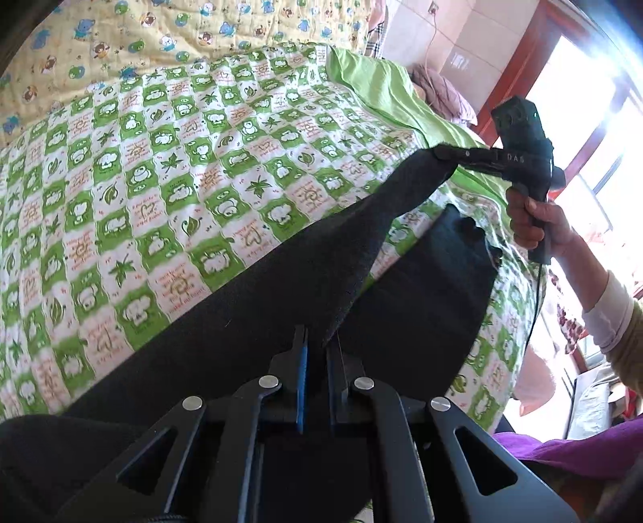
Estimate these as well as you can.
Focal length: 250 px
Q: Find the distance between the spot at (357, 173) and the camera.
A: approx. 30 centimetres
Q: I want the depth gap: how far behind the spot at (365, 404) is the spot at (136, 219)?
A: approx. 13 centimetres
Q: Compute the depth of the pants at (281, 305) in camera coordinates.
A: approx. 17 centimetres
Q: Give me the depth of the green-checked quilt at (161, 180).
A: approx. 22 centimetres
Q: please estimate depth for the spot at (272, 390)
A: approx. 7 centimetres
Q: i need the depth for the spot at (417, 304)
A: approx. 21 centimetres
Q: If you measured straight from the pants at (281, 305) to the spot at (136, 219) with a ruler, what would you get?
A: approx. 17 centimetres
